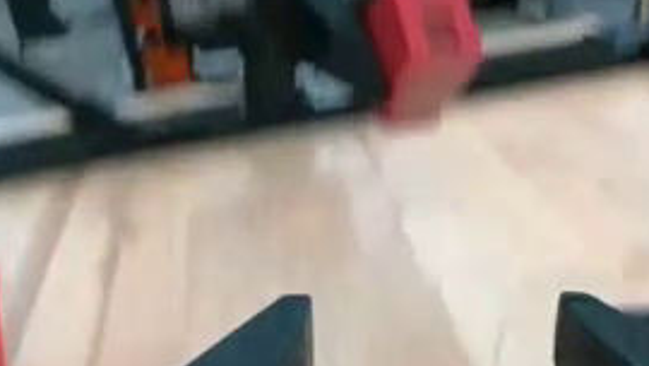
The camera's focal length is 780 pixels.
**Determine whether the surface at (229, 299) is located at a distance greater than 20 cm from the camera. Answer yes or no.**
yes

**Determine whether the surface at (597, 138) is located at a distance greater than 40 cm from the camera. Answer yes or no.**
yes

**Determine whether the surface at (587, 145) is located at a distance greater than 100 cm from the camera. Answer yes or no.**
no

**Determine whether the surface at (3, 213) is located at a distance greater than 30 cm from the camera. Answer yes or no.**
yes

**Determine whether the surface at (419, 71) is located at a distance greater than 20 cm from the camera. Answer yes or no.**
yes

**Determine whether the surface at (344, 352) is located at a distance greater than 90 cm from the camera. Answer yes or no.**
no

